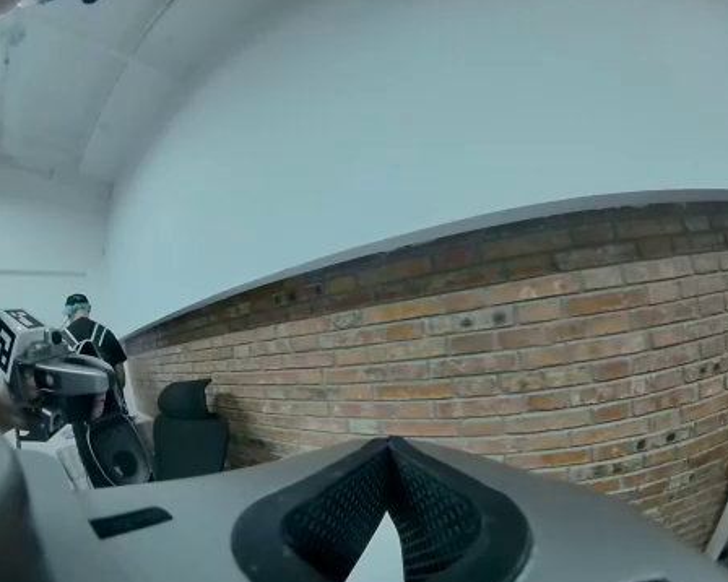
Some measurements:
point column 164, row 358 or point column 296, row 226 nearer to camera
point column 296, row 226

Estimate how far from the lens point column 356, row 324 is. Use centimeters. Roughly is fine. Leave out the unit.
75

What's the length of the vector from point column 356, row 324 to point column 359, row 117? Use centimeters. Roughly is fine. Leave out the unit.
60

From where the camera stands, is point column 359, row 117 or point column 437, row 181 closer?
point column 437, row 181

